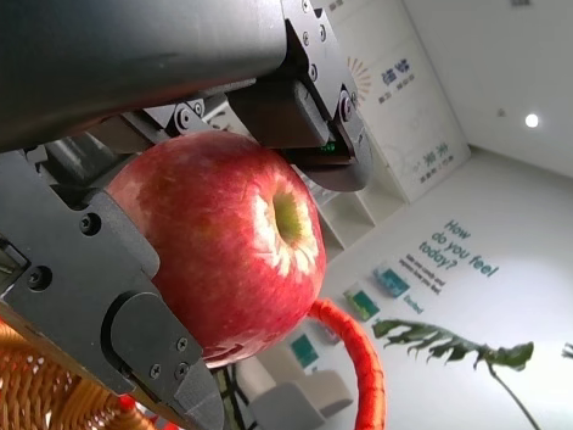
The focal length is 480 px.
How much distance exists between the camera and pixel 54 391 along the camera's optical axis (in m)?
0.250

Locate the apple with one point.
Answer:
(222,243)

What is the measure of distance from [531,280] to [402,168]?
1.427 meters

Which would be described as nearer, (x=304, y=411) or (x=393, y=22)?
(x=304, y=411)

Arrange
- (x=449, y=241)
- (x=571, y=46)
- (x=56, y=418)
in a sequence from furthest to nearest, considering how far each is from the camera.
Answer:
(x=449, y=241), (x=571, y=46), (x=56, y=418)

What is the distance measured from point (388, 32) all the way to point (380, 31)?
7.1 centimetres

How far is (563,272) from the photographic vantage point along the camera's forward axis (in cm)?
286.2

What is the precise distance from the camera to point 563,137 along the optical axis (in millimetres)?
3051

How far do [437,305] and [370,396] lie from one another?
10.710 ft

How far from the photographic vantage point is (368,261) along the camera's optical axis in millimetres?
3907

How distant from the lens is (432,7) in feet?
10.804

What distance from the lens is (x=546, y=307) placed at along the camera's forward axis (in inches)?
109.21

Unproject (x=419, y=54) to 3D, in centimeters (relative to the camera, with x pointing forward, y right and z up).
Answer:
(370.3, 103.1, 125.2)

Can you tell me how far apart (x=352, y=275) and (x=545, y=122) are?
1771 millimetres

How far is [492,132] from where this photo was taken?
12.103 feet

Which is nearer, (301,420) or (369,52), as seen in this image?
(301,420)

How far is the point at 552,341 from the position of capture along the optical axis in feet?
8.591

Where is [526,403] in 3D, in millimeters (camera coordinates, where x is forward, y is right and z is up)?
(2481, 1217, -958)
